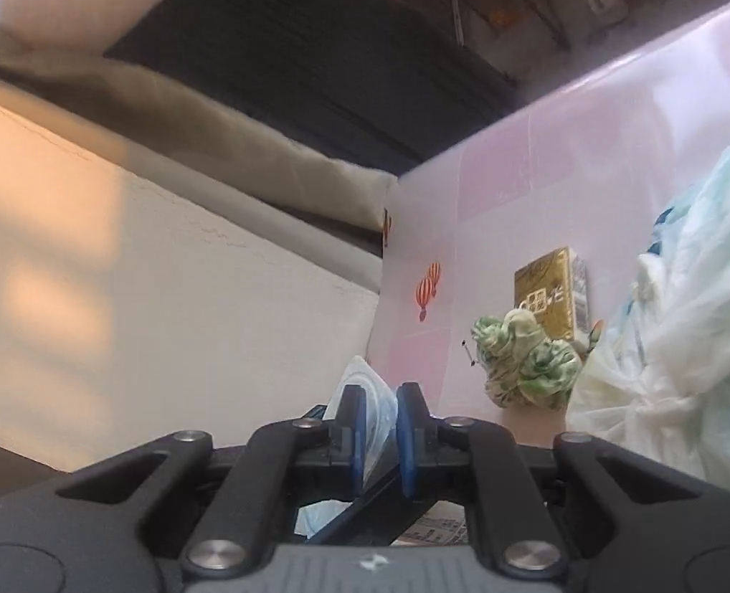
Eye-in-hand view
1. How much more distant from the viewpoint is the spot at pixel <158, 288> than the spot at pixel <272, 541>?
42.6cm.
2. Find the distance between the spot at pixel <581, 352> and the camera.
35.6cm.
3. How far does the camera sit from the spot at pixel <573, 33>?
110.3cm.
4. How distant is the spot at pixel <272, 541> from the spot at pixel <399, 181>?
63.9cm.
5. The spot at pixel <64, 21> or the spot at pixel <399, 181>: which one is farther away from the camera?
The spot at pixel <399, 181>.
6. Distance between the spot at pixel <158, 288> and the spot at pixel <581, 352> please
37.9cm.
